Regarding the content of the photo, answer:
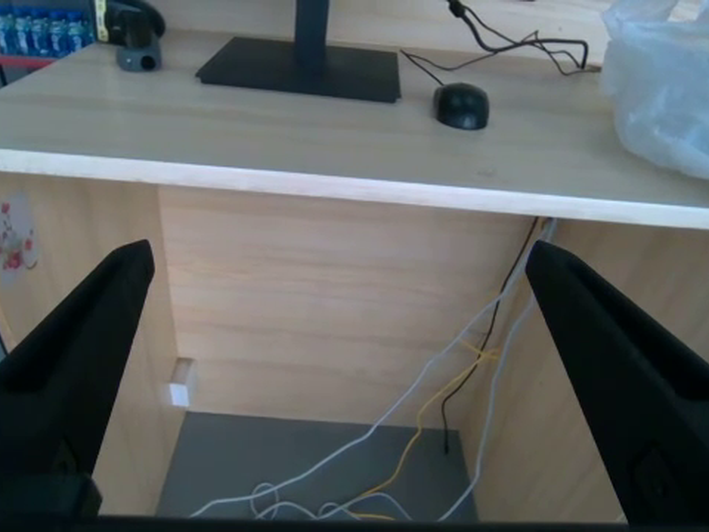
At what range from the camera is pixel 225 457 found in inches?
43.87

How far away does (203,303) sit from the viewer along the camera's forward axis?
39.21 inches

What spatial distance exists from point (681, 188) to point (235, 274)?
74.1cm

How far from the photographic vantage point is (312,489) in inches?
43.04

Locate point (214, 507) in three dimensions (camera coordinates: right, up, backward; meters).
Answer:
(-0.317, -0.545, -1.040)

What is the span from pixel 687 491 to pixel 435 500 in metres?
1.167

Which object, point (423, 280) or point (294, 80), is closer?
point (294, 80)

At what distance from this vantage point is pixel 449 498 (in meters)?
1.128

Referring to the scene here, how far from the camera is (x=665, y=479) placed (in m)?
0.085

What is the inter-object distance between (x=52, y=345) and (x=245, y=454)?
1151 mm

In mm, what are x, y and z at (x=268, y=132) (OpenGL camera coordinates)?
(-78, 118, -421)

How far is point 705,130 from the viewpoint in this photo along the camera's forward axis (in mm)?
395

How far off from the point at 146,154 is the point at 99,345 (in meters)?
0.315

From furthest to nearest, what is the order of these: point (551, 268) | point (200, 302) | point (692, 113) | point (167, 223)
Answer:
point (200, 302)
point (167, 223)
point (692, 113)
point (551, 268)

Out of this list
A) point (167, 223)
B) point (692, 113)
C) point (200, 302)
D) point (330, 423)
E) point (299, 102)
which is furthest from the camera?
point (330, 423)

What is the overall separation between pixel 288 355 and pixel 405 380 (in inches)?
11.13

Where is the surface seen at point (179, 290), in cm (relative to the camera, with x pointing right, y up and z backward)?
(-37.0, -5.2, -97.3)

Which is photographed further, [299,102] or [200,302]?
[200,302]

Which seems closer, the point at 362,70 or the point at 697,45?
the point at 697,45

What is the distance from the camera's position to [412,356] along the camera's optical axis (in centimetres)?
110.1

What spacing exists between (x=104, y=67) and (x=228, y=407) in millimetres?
904

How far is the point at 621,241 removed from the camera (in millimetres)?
725

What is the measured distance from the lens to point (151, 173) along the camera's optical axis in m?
0.365
